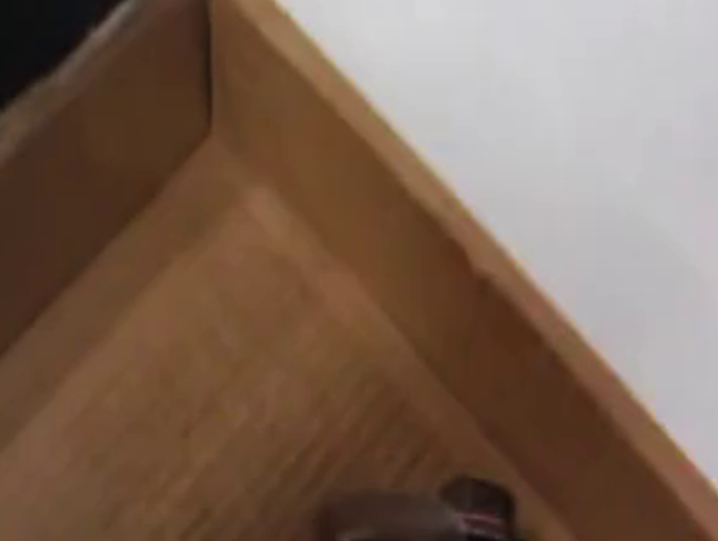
**What is the direct line distance between the surface at column 346, row 38 and the surface at column 306, row 271? Reply in plain English.**
Just about 4.9 cm.

**Estimate the camera's range to the surface at column 133, row 309. Reply in plain English.**
Close to 22.5 cm.

**How far into the scene is the surface at column 646, row 329, counting from the camera? Reply in plain English.**
It's roughly 22.6 cm from the lens.

**Give me the depth of the surface at column 586, row 103. Reply in plain English.**
That's 24.2 cm.

